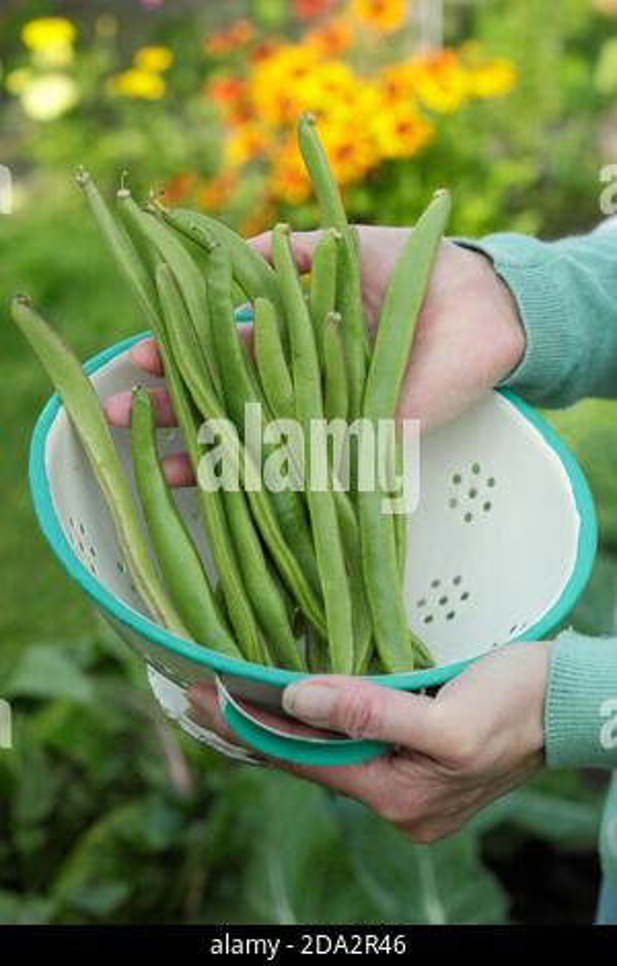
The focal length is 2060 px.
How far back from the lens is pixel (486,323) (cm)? 90.7
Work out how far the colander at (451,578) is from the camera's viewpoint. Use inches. 37.2
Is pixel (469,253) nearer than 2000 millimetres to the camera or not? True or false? true
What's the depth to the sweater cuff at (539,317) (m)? 0.908
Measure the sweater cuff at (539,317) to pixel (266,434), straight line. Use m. 0.135
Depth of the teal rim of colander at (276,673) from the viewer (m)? 0.785
